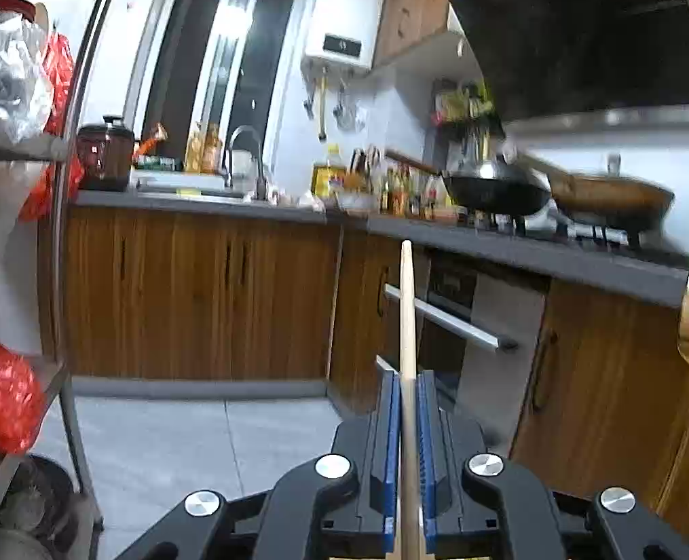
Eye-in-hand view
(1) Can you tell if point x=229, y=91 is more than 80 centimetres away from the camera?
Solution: Yes
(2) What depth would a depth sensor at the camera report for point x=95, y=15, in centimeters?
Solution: Approximately 59.6 centimetres.
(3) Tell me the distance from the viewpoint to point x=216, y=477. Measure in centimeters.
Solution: Around 113.1 centimetres.
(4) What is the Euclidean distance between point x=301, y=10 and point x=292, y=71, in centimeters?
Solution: Best guess: 45.0 centimetres.
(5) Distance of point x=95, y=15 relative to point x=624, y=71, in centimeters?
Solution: My estimate is 129.9 centimetres.
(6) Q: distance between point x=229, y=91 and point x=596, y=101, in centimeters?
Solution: The distance is about 174.6 centimetres.
